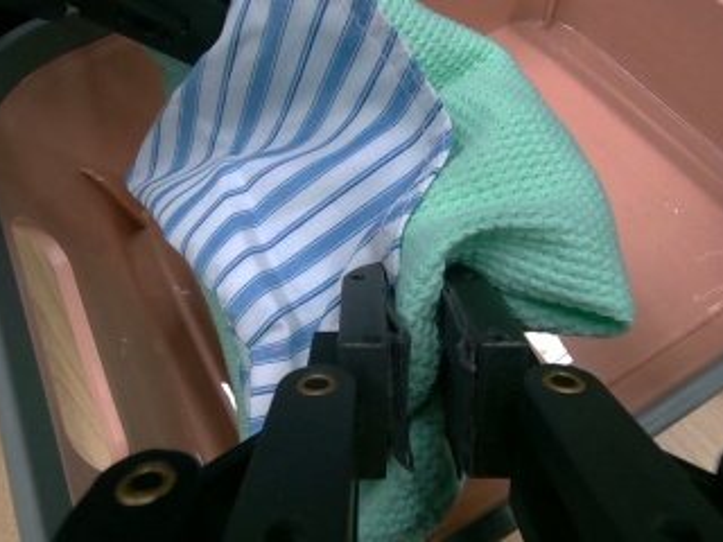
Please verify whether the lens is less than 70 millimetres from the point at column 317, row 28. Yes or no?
No

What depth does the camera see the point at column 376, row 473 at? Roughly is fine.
Around 73 millimetres

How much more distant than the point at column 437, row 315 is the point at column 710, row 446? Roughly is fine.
Around 80 millimetres

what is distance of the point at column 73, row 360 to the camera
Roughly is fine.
Around 208 millimetres

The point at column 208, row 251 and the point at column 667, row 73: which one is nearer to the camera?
The point at column 208, row 251

